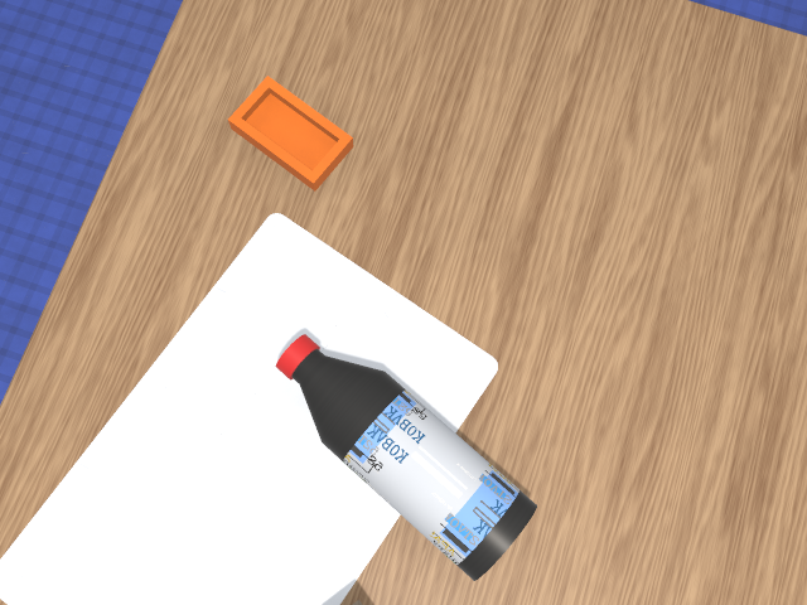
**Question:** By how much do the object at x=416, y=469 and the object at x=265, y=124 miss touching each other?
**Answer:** 11.9 cm

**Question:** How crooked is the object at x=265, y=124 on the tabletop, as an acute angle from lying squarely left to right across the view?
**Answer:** 38°

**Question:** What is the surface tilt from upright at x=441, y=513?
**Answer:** 61°

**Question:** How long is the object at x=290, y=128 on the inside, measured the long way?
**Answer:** 6.9 cm

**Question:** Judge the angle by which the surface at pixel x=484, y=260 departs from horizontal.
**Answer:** 0°

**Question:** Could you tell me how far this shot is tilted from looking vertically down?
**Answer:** 14°

